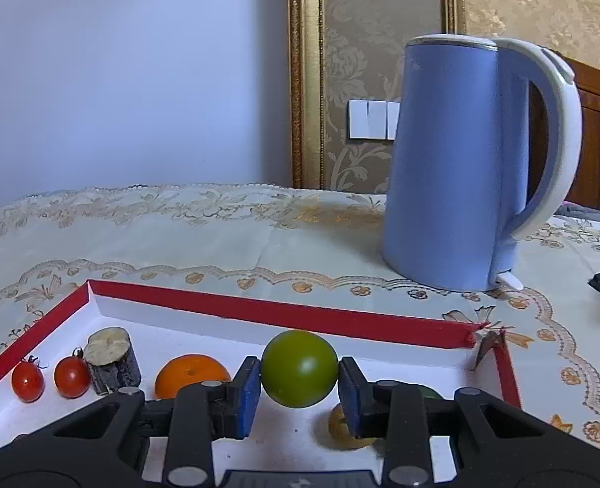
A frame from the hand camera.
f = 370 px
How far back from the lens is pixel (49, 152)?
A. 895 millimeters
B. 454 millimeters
A. 895 millimeters

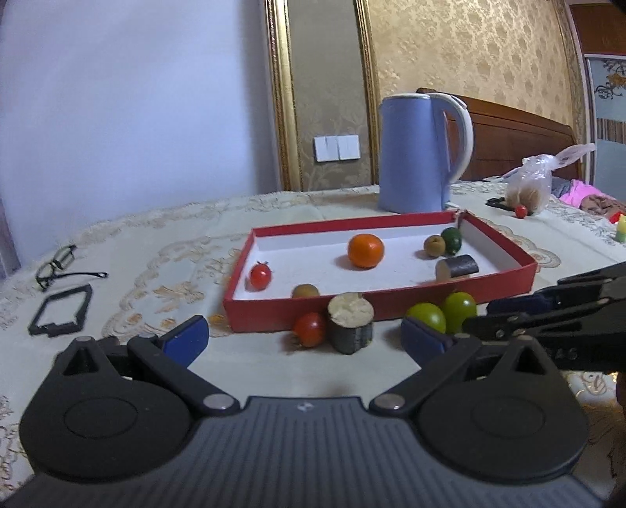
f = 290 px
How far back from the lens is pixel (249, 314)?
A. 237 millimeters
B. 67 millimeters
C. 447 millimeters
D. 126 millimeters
A. 237 millimeters

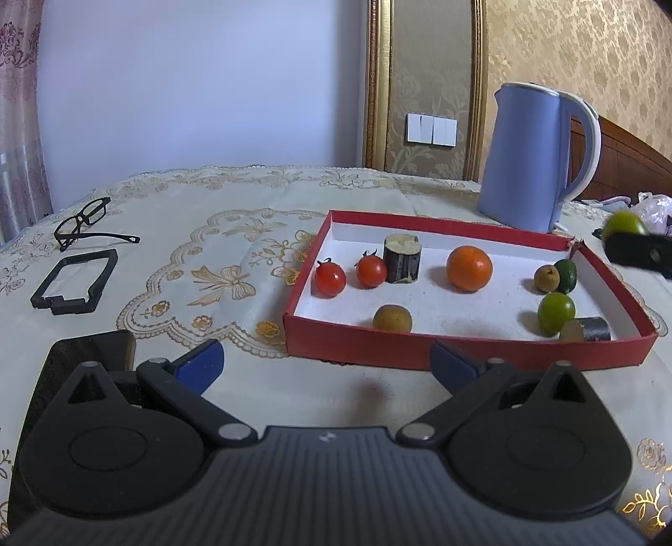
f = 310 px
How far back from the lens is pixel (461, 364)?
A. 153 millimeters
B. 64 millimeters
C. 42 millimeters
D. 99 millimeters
D. 99 millimeters

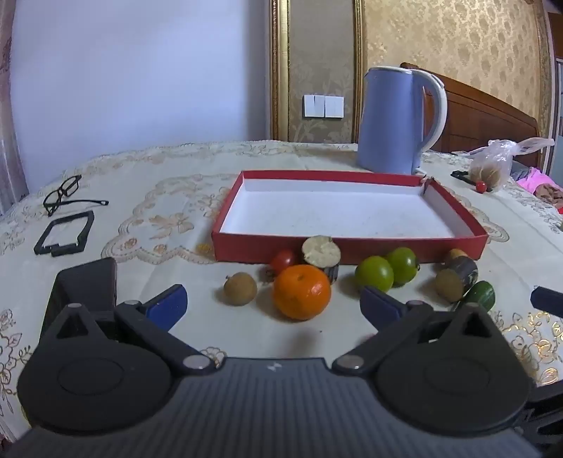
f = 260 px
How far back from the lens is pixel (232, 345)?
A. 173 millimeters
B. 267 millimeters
A. 173 millimeters

